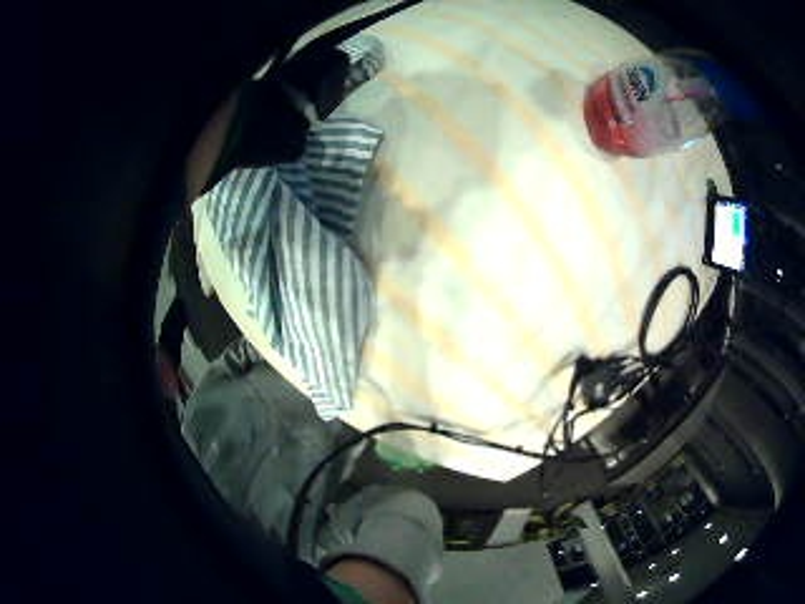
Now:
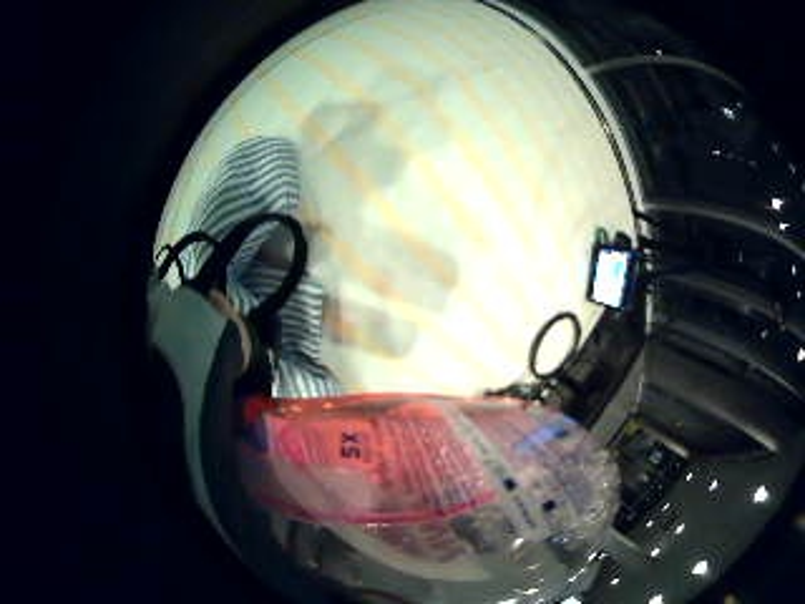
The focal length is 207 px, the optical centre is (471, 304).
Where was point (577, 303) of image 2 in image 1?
[694, 262]
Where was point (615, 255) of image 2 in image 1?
[732, 208]
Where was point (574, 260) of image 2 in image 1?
[693, 204]
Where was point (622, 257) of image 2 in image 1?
[740, 212]
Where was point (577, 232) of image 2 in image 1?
[691, 174]
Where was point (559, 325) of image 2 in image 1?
[677, 285]
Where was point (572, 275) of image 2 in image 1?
[691, 222]
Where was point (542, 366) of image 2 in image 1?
[652, 340]
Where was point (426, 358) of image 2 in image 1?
[524, 272]
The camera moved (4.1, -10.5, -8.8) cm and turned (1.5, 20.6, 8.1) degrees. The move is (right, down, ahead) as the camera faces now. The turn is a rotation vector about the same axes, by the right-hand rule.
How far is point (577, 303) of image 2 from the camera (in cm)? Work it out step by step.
Match in image 1: (694, 262)
Lens distortion: too large to triangulate
Depth by eye ≈ 40.4 cm
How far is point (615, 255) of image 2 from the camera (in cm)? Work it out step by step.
Match in image 1: (732, 208)
Lens distortion: too large to triangulate
Depth by eye ≈ 33.3 cm
